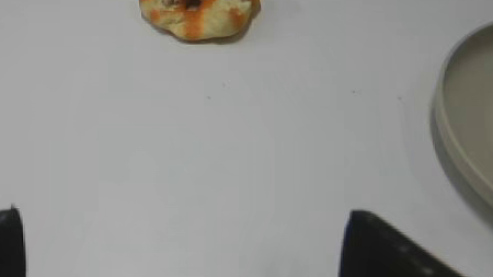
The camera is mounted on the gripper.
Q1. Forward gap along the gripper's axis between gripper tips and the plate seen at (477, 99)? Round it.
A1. 30 cm along the approach axis.

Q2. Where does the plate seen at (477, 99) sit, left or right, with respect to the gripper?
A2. Right!

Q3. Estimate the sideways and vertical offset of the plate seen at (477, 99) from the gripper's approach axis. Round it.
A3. Move the gripper 23 cm right and 7 cm down.

